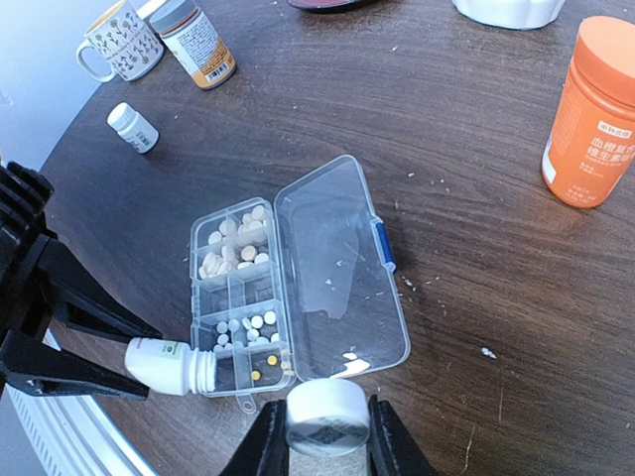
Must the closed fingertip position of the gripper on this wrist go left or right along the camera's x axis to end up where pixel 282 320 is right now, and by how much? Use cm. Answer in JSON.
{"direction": "left", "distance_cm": 2.5}

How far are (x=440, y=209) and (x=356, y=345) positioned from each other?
0.098 m

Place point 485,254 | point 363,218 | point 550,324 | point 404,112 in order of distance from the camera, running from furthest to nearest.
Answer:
point 404,112 > point 363,218 > point 485,254 > point 550,324

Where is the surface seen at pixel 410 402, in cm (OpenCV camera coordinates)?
(4.7, 9.0, 16.2)

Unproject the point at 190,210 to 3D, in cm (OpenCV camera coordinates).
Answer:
(-11.4, -2.1, 27.4)

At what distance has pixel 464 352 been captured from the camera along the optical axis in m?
0.164

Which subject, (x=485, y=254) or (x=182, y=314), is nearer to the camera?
(x=485, y=254)

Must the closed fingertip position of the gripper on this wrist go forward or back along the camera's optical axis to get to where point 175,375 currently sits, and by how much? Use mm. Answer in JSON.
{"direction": "forward", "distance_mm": 56}

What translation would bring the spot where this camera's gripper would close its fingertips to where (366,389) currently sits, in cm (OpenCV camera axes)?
(2.3, 3.1, 8.0)

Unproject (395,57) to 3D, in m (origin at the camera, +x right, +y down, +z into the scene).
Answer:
(0.068, -0.166, 0.279)

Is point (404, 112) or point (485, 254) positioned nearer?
point (485, 254)

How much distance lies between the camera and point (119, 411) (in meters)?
0.212

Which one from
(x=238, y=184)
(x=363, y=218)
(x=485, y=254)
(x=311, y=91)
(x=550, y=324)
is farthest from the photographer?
(x=311, y=91)

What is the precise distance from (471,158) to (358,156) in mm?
82

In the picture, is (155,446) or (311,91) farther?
(311,91)

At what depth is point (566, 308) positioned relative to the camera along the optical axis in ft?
0.501

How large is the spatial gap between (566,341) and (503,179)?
109mm

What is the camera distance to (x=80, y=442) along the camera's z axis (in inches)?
8.18

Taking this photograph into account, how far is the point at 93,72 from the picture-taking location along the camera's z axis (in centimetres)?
44.1

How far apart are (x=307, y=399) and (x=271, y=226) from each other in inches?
6.06

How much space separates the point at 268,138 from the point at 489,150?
0.589ft

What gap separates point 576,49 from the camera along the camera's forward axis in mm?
108

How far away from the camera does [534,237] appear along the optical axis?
176mm

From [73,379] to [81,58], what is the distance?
544mm

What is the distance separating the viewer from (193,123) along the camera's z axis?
331 millimetres

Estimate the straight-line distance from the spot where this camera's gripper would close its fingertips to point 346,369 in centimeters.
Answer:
9.2

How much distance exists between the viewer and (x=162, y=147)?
1.095ft
